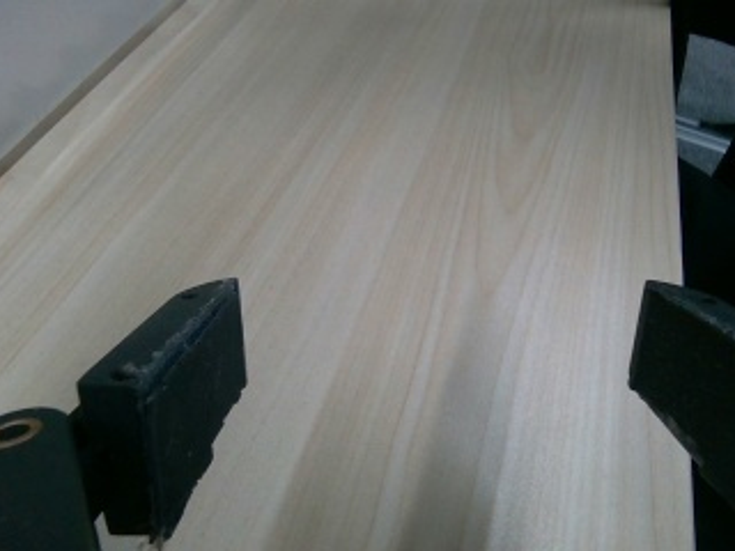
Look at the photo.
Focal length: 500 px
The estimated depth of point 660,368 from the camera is 8.5 cm.
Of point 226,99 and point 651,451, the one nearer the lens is point 651,451.
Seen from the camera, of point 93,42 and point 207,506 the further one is point 93,42.
